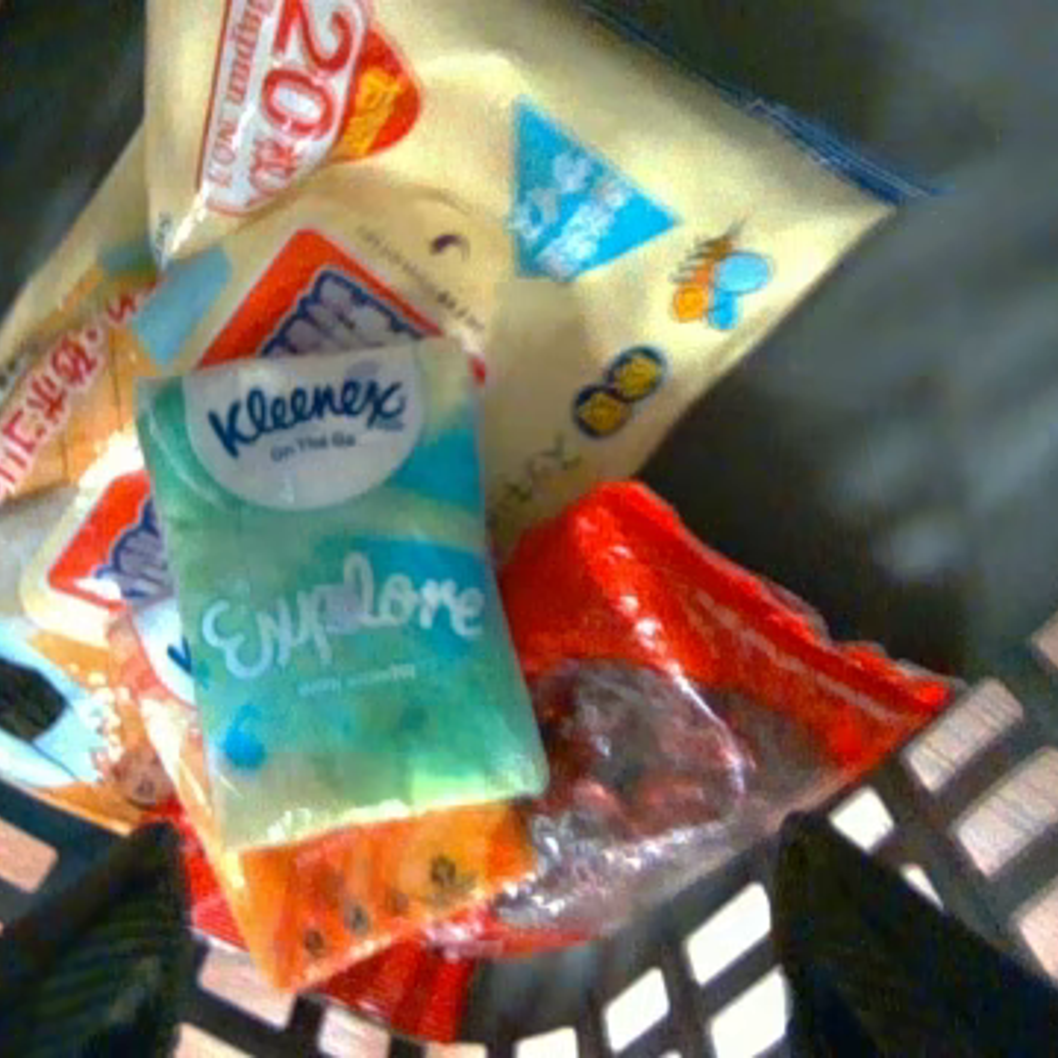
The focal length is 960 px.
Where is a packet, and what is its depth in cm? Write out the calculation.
Pixel: (312, 451)
Edge pixels: (296, 360), (387, 818)
Span in pixels = √((387 − 296)² + (818 − 360)²) = 467 px
Real span ≈ 7.1 cm
Depth = focal length × real span ÷ span in pixels = 960 × 7.1 ÷ 467 = 14.6 cm
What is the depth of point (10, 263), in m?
0.18
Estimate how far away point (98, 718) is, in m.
0.19
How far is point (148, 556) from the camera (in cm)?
18.2
